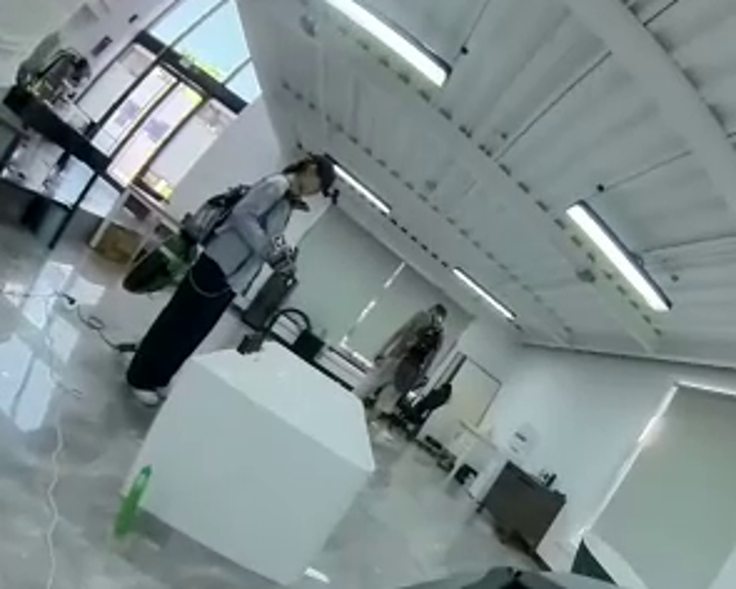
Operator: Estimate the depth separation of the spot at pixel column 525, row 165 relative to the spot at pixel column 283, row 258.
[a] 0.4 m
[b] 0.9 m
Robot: [b] 0.9 m
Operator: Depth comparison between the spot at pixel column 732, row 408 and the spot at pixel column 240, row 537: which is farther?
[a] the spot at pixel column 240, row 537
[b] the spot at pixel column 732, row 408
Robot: [b] the spot at pixel column 732, row 408
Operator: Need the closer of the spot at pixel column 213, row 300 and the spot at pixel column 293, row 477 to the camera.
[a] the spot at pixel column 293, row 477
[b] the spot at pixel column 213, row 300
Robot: [a] the spot at pixel column 293, row 477
